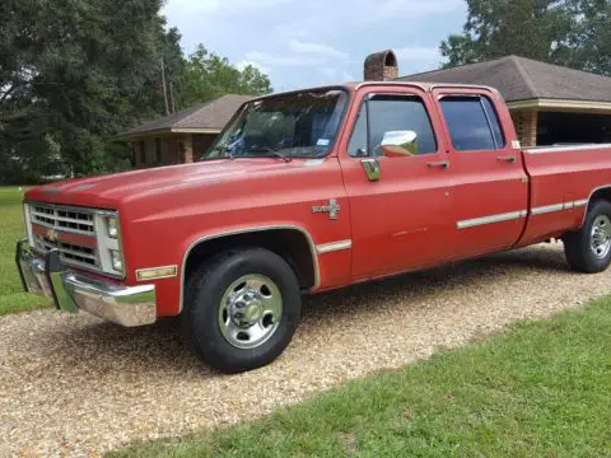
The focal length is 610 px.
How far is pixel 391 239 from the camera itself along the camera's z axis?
4.80 meters

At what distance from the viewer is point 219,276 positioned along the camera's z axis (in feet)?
12.9

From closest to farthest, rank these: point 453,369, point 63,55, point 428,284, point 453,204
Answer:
point 453,369
point 453,204
point 428,284
point 63,55

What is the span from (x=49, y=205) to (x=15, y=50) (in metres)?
19.6

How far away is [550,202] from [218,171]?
3575 millimetres

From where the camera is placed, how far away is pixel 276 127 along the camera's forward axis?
16.7ft

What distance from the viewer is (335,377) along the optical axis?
13.5 ft

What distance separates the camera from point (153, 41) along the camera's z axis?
2466 cm

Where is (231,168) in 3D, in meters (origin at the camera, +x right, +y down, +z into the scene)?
(-0.53, -0.43, 4.35)

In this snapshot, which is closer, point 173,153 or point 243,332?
point 243,332

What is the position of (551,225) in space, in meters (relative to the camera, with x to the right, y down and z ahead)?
(2.52, -0.03, 6.21)

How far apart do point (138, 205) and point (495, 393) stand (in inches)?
94.9

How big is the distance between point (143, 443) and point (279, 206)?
1.71 meters

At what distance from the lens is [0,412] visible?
377cm

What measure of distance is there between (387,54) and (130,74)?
12.5 metres

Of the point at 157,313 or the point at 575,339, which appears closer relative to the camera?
the point at 157,313

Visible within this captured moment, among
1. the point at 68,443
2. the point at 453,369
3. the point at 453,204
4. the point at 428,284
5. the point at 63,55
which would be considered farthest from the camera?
the point at 63,55

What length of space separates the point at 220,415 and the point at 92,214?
1469 millimetres

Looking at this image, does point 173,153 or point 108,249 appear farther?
point 173,153

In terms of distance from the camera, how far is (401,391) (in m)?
3.69

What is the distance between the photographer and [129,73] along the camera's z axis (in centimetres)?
2544

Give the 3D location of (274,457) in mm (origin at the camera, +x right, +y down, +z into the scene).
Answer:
(-154, 1132, 3042)

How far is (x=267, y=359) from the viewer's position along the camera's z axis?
4255 millimetres
